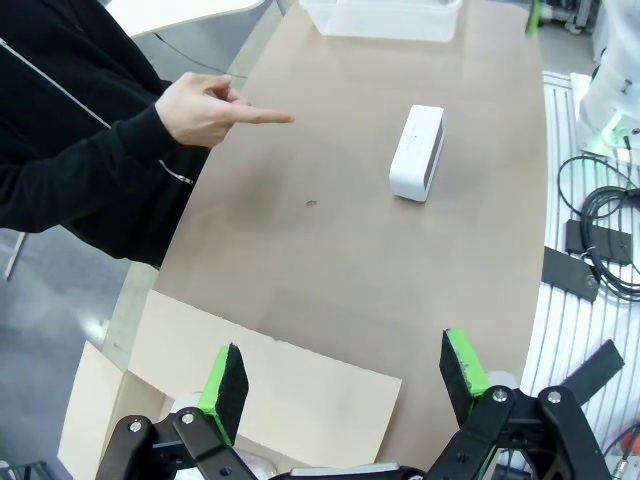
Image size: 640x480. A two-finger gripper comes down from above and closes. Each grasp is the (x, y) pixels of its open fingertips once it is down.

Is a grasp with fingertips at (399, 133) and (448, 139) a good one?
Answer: Yes

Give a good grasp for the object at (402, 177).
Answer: [[395, 145], [443, 158]]

